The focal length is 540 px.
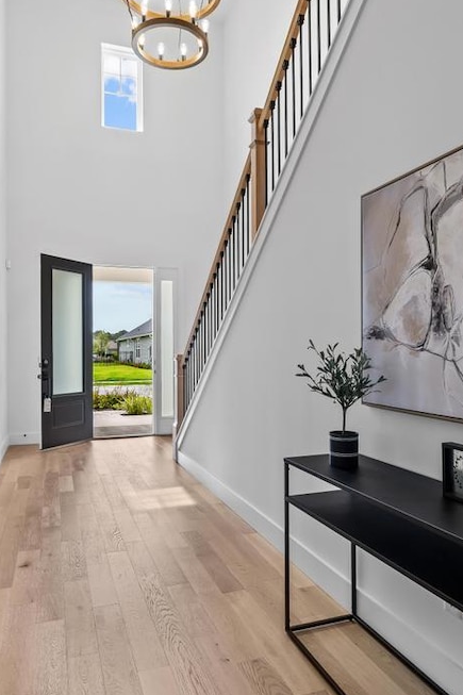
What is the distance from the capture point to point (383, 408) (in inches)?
91.6

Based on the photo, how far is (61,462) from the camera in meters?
5.90

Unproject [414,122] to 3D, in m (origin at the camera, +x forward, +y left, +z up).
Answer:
(2.19, -0.72, 0.89)

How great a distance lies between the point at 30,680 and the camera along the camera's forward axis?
206cm

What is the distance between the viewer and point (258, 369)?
12.2 ft

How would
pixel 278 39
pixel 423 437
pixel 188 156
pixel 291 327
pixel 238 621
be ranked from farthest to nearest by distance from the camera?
pixel 188 156
pixel 278 39
pixel 291 327
pixel 238 621
pixel 423 437

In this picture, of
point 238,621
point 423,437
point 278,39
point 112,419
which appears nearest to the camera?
point 423,437

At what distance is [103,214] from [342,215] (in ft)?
17.4

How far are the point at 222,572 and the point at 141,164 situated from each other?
239 inches

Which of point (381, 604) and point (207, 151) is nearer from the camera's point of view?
point (381, 604)

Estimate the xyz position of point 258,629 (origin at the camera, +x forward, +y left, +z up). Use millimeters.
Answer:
(2439, -120, -1282)

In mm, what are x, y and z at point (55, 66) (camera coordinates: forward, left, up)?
(7146, 2292, 3656)

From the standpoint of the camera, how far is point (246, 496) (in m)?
3.93

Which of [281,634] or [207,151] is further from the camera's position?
[207,151]

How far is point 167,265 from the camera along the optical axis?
301 inches

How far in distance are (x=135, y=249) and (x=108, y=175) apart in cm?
106

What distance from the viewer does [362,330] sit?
8.22 ft

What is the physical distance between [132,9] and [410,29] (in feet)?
9.83

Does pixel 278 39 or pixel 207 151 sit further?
pixel 207 151

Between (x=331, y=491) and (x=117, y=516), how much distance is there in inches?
78.9

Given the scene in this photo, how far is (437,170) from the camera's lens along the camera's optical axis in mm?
2031

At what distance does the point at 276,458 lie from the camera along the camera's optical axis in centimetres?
345

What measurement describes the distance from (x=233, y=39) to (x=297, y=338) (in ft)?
20.6
